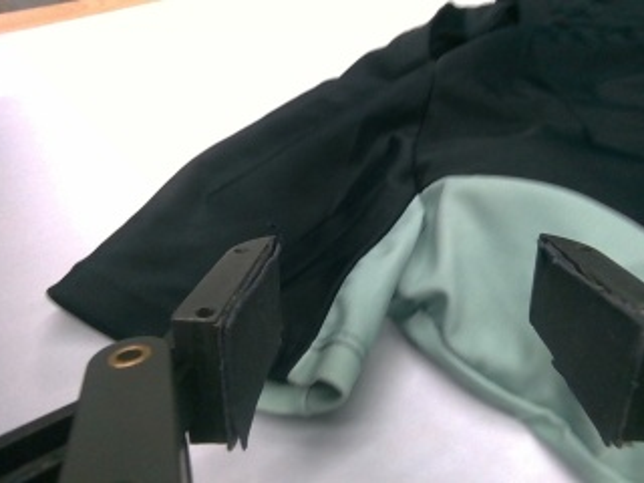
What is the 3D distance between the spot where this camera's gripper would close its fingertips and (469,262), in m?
0.050

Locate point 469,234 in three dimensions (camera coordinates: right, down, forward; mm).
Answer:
(55, -3, 157)

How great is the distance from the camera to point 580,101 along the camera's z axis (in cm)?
22.1

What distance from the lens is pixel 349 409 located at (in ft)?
0.450

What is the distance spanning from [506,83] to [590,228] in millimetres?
113

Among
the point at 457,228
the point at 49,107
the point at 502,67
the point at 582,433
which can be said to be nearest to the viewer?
the point at 582,433

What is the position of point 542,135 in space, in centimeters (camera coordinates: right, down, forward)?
(10.9, -5.2, 20.6)

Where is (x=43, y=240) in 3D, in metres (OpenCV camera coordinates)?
(-0.114, 0.000, 0.191)

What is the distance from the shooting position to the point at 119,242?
0.176 m

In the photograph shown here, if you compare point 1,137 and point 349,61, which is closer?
point 1,137

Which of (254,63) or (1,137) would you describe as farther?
(254,63)

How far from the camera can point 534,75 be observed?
233mm

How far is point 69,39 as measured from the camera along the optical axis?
0.310 meters

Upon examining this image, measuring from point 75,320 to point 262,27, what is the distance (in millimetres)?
238

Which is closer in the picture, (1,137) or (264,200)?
(264,200)

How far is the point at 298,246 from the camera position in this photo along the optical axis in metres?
0.170

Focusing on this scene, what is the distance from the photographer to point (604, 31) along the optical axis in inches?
9.64

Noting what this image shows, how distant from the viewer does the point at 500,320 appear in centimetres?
13.7

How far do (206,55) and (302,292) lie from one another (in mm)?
203

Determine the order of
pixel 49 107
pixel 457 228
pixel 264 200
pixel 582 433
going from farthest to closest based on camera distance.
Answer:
pixel 49 107 > pixel 264 200 > pixel 457 228 > pixel 582 433

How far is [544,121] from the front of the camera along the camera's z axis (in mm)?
212

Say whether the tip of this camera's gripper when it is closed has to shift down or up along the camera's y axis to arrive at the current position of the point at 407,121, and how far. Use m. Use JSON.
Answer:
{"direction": "up", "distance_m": 0.067}

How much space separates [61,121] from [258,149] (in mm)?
121

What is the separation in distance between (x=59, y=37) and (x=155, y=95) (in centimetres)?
11.1

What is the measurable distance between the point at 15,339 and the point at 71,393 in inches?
1.32

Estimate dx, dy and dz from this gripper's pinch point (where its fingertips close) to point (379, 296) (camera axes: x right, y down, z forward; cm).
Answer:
(-0.2, 1.0, 2.3)

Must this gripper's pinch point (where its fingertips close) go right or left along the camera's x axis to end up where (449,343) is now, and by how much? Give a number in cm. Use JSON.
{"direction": "right", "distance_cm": 2.1}
